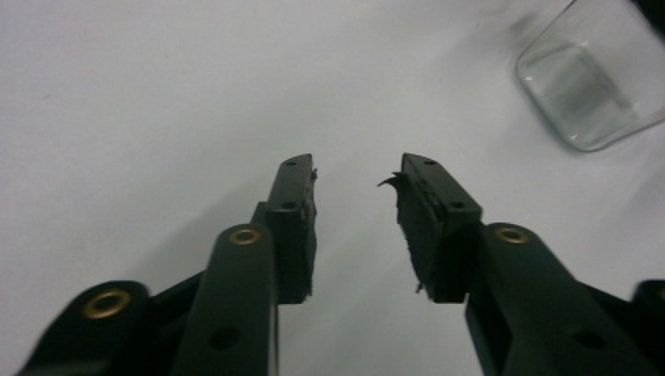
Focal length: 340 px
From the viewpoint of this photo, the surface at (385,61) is 19 cm away.
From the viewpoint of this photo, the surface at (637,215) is 19 cm away.
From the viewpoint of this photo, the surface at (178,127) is 16 cm away.
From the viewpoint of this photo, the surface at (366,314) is 15 cm away.
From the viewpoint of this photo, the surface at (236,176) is 16 cm away.
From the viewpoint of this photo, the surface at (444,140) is 18 cm away.
